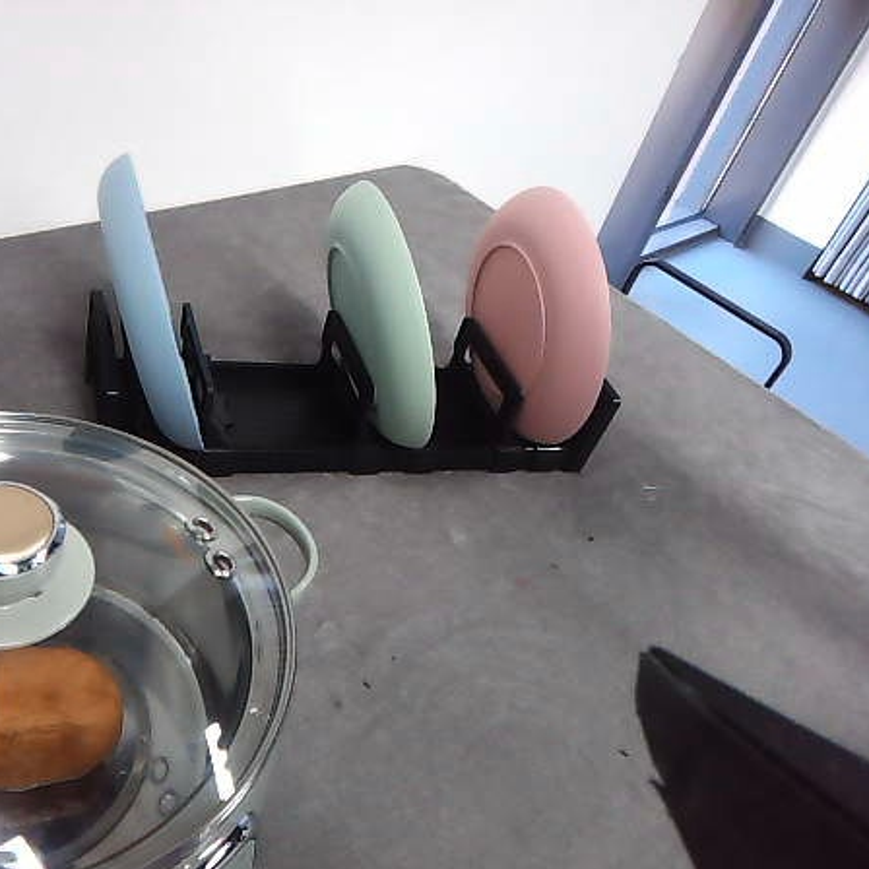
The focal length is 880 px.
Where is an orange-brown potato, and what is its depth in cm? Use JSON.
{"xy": [49, 716], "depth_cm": 37.4}
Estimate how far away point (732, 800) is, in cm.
9.8
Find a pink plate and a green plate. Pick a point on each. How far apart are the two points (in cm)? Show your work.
Pink plate: pixel (542, 313), depth ≈ 64.4 cm
Green plate: pixel (381, 336), depth ≈ 59.8 cm
Gap in the image plane ≈ 12.3 cm
Depth gap = 64.4 - 59.8 = 4.6 cm
Distance = sqrt(gap in the image plane^2 + depth gap^2) = sqrt(12.3^2 + 4.6^2) = 13.1 cm
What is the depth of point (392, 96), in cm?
107.5
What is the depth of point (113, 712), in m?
0.39
